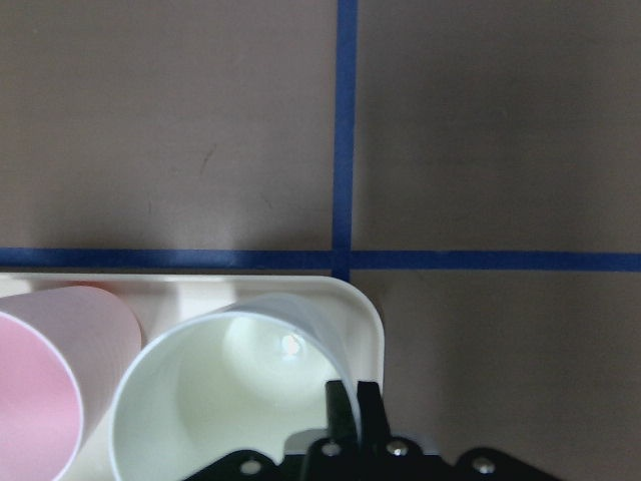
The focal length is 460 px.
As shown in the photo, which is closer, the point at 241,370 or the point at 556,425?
the point at 241,370

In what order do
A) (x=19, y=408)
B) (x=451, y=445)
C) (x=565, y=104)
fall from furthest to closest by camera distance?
(x=451, y=445) → (x=565, y=104) → (x=19, y=408)

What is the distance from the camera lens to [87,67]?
0.235 metres

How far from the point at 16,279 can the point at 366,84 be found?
208 millimetres

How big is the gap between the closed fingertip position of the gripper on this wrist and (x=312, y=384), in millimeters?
65

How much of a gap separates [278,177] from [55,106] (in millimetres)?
119

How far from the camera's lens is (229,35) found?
23.3cm

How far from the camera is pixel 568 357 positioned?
0.828 ft

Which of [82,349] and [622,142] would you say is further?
[622,142]

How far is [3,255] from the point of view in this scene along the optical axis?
0.245m

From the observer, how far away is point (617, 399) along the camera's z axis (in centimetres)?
25.5

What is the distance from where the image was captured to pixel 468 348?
252 millimetres

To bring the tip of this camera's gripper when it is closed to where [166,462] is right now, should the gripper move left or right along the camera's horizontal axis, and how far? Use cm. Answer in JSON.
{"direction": "left", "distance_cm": 7.0}

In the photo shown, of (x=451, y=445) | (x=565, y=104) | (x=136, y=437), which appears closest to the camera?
(x=136, y=437)

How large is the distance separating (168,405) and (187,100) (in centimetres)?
14.7

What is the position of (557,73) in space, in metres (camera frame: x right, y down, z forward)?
(0.119, -0.086, 0.236)

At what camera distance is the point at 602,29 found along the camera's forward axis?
0.233 meters

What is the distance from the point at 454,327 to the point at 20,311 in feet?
0.658

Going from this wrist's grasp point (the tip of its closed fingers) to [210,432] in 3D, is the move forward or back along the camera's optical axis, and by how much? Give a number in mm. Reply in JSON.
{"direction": "forward", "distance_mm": 37}

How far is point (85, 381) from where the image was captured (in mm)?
173

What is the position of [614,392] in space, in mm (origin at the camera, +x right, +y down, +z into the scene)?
(161, 83, 255)

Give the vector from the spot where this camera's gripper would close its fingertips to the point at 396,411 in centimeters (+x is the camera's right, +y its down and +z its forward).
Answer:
(2.8, 3.5, 9.5)

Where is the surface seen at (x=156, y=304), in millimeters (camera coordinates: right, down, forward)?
(-88, 33, 247)

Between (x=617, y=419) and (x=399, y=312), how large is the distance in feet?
0.450

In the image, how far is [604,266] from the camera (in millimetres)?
247

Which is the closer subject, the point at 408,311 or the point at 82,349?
the point at 82,349

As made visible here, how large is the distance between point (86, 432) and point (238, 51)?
0.604ft
